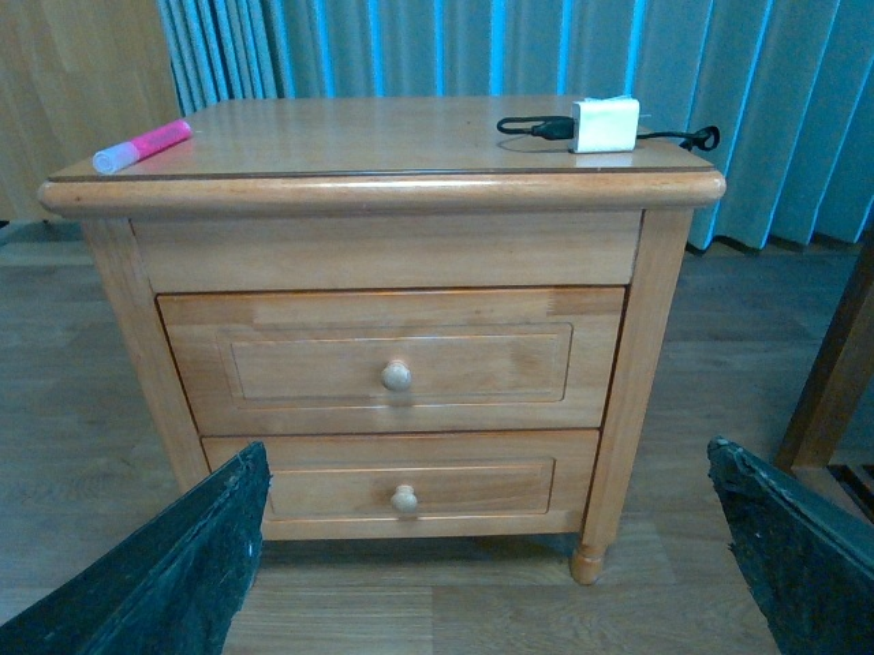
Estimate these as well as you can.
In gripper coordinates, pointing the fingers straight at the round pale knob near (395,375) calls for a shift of 1.7 inches to the left and 7.3 inches down.
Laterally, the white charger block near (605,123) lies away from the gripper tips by 4.7 inches to the right.
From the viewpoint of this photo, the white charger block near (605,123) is 16.3 inches away.
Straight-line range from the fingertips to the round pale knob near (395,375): 13.9 inches.
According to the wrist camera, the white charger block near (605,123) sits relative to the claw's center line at 0.1 inches up.
